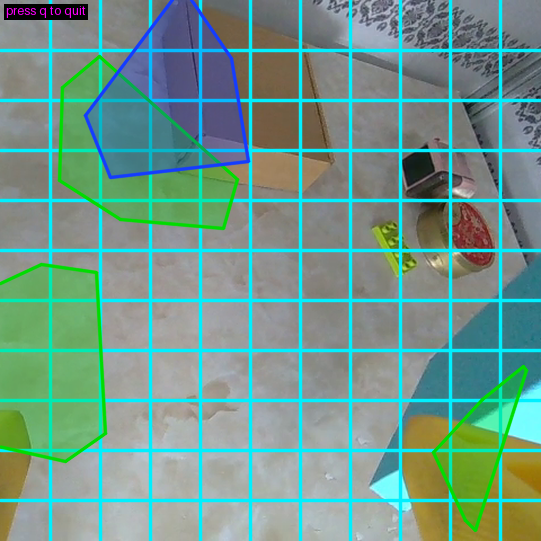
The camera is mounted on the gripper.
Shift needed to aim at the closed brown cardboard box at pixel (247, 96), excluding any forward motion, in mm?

right 30, up 40

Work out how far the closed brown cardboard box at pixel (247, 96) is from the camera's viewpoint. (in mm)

413

